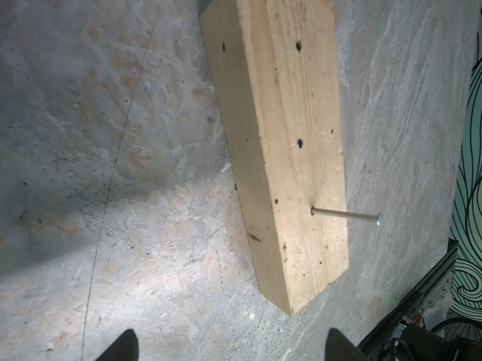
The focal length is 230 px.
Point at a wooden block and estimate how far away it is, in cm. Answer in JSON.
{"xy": [279, 140], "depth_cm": 14.1}
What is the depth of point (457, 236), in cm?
54.5
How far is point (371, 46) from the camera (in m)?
0.240
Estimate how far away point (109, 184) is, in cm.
13.0
